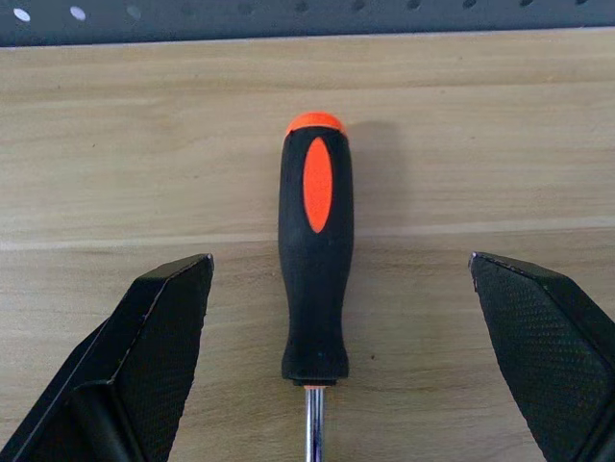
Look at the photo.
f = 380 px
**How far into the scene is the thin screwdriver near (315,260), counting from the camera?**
115 mm

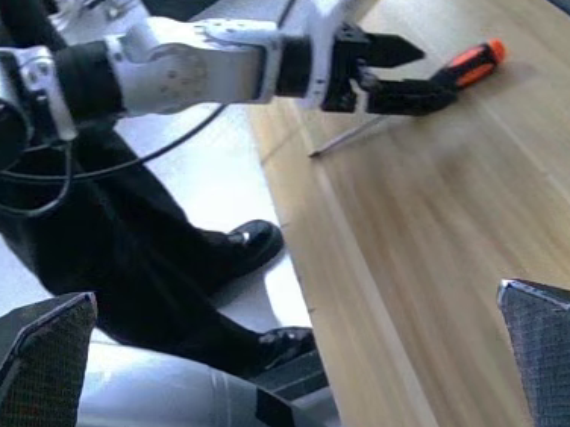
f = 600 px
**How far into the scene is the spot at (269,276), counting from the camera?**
1465 mm

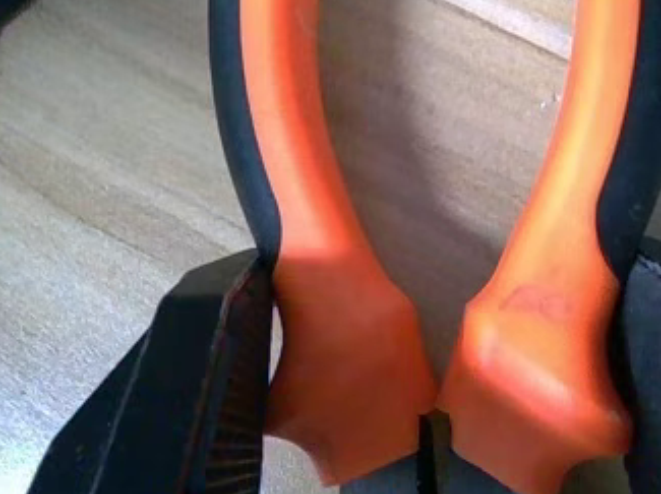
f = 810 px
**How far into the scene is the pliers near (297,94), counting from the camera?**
94 mm

